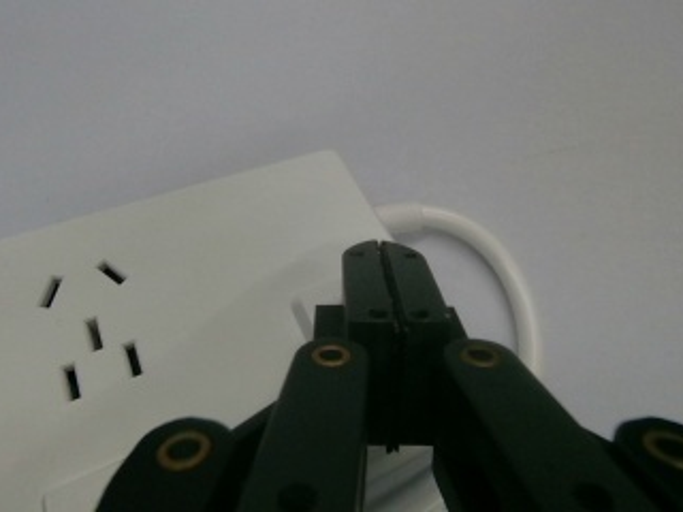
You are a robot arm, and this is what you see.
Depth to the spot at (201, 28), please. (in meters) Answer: Roughly 0.198 metres
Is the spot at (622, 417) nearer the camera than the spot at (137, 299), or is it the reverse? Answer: The spot at (137, 299)
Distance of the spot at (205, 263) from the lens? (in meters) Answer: Roughly 0.112 metres
